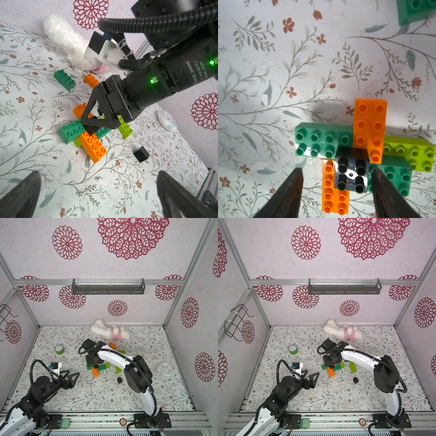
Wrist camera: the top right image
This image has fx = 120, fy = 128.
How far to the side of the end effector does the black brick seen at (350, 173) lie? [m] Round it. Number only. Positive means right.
0.01

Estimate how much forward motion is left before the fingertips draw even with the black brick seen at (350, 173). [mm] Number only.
9

